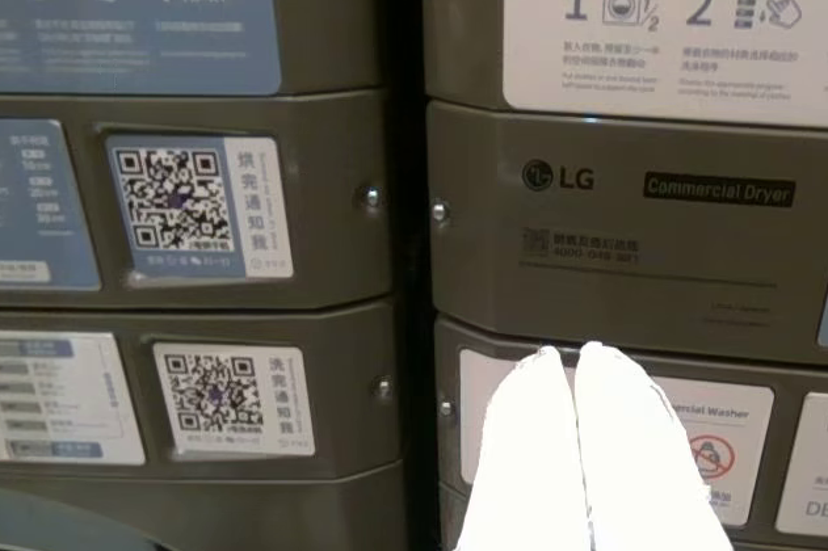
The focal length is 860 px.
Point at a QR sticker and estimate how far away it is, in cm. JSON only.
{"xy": [173, 188], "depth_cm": 50.1}
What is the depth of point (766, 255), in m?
0.457
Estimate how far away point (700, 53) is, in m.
0.411
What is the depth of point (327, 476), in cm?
61.3
